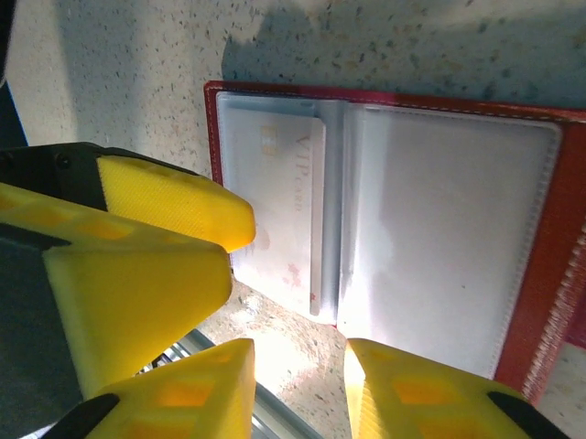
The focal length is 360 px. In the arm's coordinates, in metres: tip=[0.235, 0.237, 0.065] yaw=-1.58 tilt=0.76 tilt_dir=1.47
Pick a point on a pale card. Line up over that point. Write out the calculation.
Pale card: pixel (275, 201)
Where the gripper would land: (393, 283)
Offset right in the picture ≈ -0.056 m
Offset up in the picture ≈ 0.018 m
Picture right, in the arm's axes = (cos(yaw), sin(yaw)) = (cos(-1.58), sin(-1.58)) = (-0.009, -1.000)
Picture up, in the arm's axes = (-sin(yaw), cos(yaw)) = (1.000, -0.009)
Move = offset right × picture right + offset up × picture up = -0.056 × (-0.009, -1.000) + 0.018 × (1.000, -0.009) = (0.019, 0.056) m
Goal = tip + move = (0.235, 0.237) + (0.019, 0.056) = (0.254, 0.293) m
Length of the move = √(0.019² + 0.056²) = 0.059 m
Lined up to begin with (within 0.02 m)? 0.059 ≥ 0.02, so no
